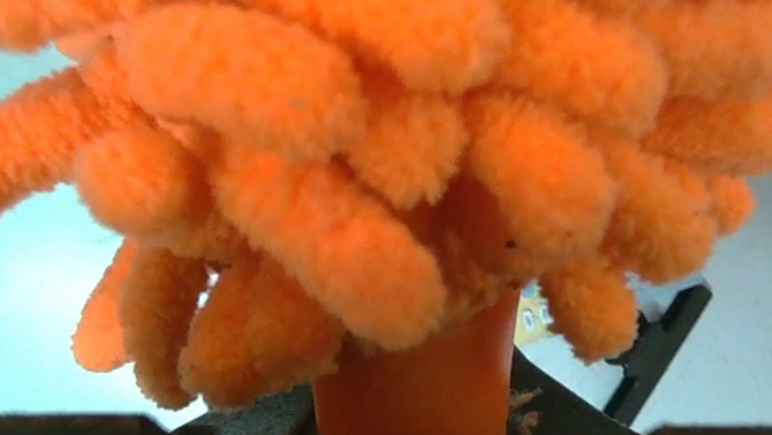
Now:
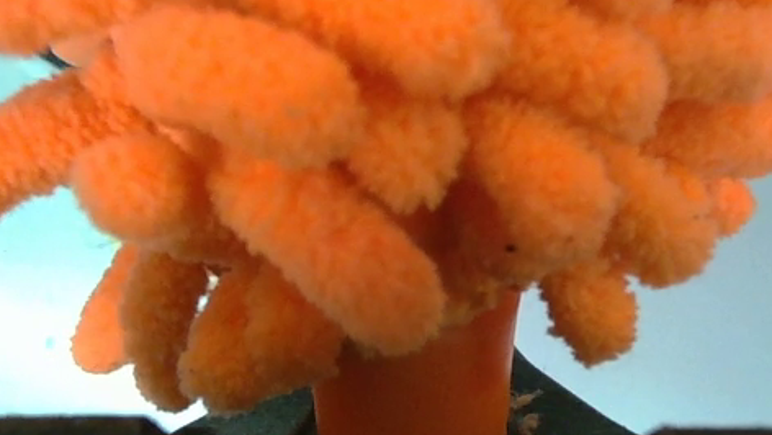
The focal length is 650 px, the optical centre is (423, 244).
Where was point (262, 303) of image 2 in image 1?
moved
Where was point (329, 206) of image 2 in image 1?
moved
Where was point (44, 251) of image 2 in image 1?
hidden
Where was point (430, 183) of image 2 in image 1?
moved
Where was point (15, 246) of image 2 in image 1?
hidden
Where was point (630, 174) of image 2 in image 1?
moved
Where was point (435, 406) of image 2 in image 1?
moved
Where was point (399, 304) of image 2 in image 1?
moved
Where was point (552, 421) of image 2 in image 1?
on the gripper
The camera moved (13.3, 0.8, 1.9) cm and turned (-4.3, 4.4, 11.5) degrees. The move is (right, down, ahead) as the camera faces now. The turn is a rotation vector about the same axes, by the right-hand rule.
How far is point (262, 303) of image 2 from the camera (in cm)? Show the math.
Match in image 1: it moved, so can't triangulate
Estimated depth ≈ 6.3 cm
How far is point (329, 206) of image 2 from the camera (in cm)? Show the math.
Match in image 1: it moved, so can't triangulate
Estimated depth ≈ 5.6 cm
